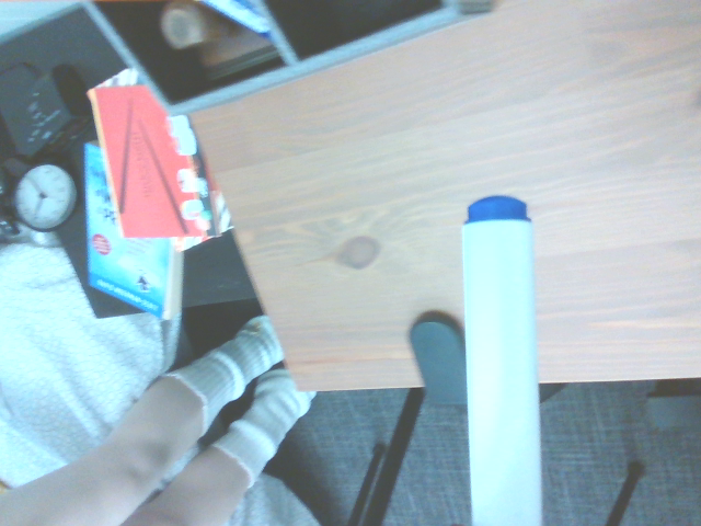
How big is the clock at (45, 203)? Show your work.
Physical span ≈ 8.3 cm
Edge pixels: (45, 164), (45, 230)
Apparent span = 230 − 164 = 66 px
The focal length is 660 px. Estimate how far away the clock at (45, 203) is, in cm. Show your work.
Depth = focal length × physical span / apparent span = 660 × 8.3 / 66 = 83.0 cm
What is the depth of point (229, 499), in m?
1.088
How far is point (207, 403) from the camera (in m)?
1.065
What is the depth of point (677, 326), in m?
0.373
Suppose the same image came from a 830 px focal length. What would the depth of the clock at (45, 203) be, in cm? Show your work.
Depth = focal length × physical span / apparent span = 830 × 8.3 / 66 = 104.4 cm
